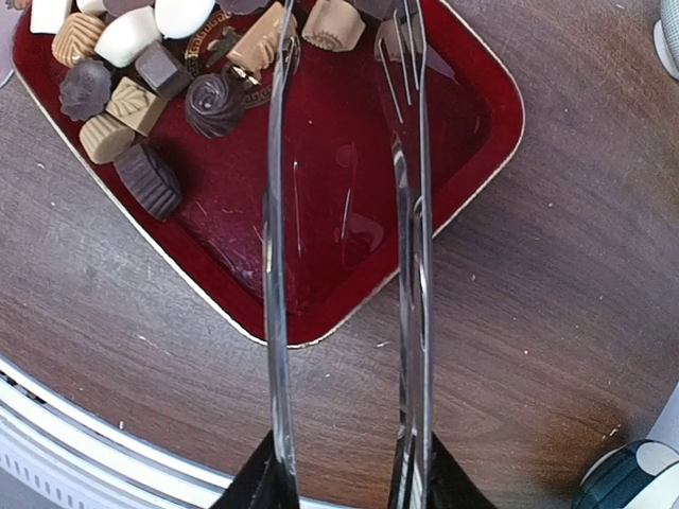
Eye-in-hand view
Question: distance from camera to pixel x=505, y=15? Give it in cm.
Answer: 15.3 cm

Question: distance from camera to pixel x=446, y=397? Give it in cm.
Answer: 18.8 cm

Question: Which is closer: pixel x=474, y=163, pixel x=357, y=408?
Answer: pixel x=474, y=163

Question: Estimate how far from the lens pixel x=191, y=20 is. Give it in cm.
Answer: 12.6 cm

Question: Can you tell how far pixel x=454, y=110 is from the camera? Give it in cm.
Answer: 16.0 cm

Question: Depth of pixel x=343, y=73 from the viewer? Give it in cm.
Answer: 15.1 cm

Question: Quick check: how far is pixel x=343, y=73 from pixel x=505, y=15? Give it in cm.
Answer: 10.0 cm

